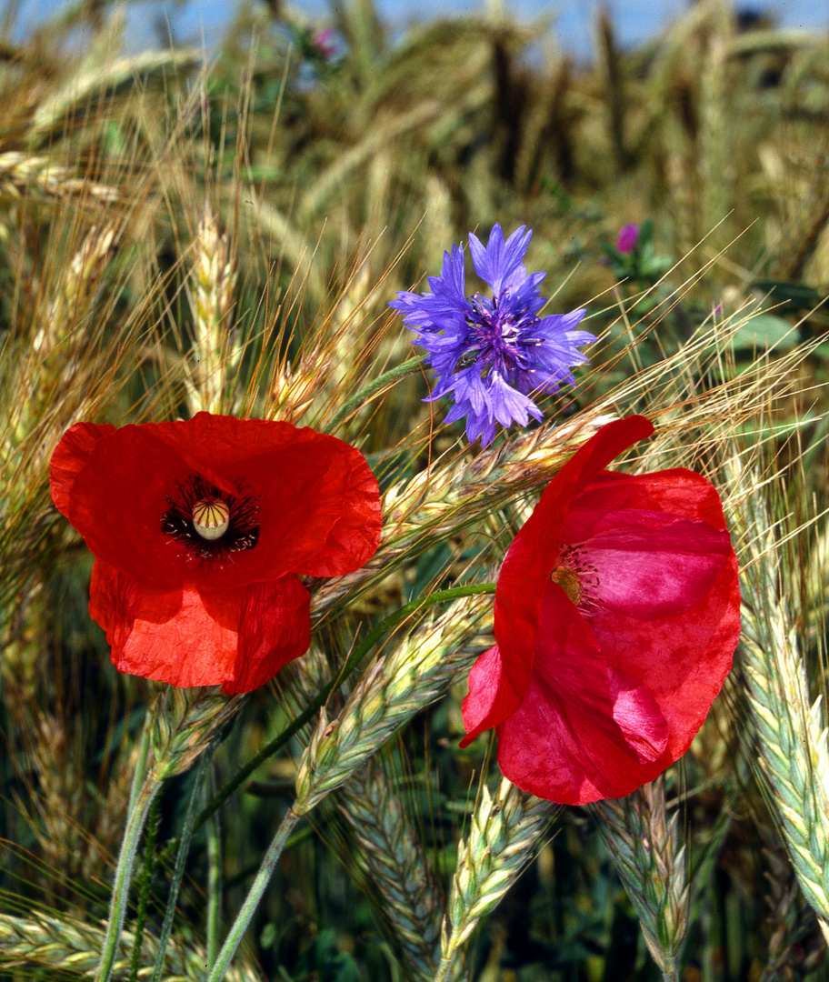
- Quick check: width of the blue cornflower?
[1] 2 centimetres
[2] 4 centimetres
- 2
- Work out how far the green flower stem near <333, 684> is from the blue cornflower near <493, 335>.
[1] 2 centimetres
[2] 4 centimetres
[3] 8 centimetres
[4] 15 centimetres
- 3
- Quick one: depth of the blue cornflower?
[1] 27 centimetres
[2] 18 centimetres
- 1
